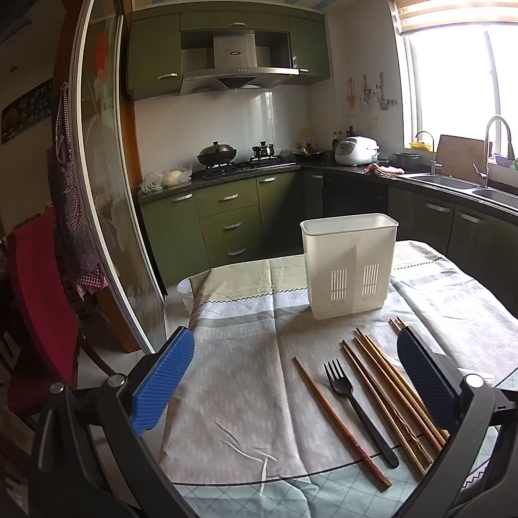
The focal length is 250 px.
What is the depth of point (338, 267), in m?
0.359
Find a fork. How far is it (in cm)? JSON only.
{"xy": [357, 406], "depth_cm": 25.3}
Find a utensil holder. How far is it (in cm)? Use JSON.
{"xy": [348, 264], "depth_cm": 35.9}
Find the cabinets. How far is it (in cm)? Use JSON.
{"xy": [233, 222], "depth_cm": 179.8}
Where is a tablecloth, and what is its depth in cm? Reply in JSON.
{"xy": [241, 382], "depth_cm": 30.2}
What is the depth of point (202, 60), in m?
1.517
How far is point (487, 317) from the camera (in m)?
0.345
